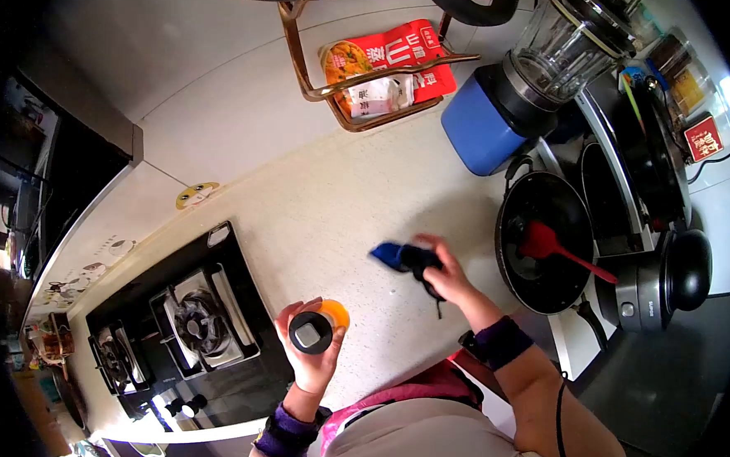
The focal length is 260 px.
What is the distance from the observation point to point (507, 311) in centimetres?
54.4

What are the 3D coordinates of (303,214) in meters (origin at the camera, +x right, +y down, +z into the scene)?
(-0.130, -0.030, 0.532)

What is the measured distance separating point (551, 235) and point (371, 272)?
44.3 cm

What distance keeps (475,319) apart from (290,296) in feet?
1.200

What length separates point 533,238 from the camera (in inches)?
20.22

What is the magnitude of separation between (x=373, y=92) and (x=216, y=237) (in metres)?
0.447

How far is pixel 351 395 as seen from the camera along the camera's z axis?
1.551 ft

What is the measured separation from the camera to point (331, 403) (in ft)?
1.545

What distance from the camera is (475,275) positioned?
1.734ft

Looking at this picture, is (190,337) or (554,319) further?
(554,319)

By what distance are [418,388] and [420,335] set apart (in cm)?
11.9

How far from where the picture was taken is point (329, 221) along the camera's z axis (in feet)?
1.743

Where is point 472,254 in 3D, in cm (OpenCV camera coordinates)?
(23.9, 5.7, 53.2)

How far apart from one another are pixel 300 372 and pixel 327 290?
208 mm

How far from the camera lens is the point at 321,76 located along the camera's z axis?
298mm

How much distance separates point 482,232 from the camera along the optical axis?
545mm

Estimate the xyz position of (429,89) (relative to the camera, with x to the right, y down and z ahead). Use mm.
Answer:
(94, -204, 326)

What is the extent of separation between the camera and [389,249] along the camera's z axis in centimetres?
47.1

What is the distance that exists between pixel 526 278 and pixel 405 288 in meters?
0.299

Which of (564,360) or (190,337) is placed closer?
(190,337)
